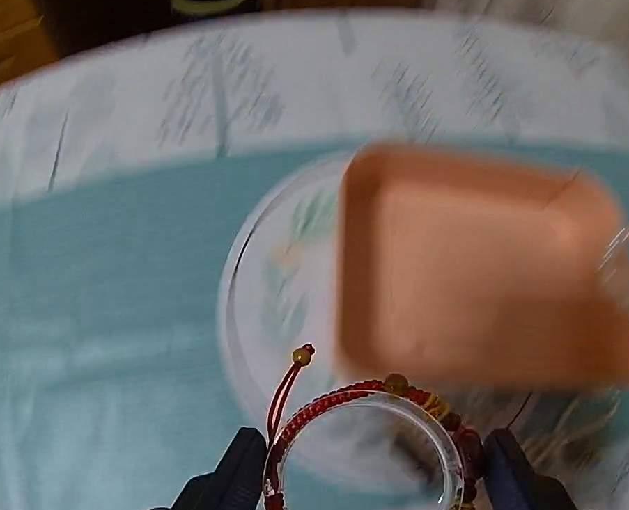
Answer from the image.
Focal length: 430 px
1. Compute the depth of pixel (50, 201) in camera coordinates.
26.1 cm.
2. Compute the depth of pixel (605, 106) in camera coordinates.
32.3 cm.
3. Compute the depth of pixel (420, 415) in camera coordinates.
11.0 cm.
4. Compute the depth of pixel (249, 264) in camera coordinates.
25.1 cm.
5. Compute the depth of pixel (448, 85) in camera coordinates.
30.9 cm.
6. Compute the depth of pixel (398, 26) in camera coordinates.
33.0 cm.
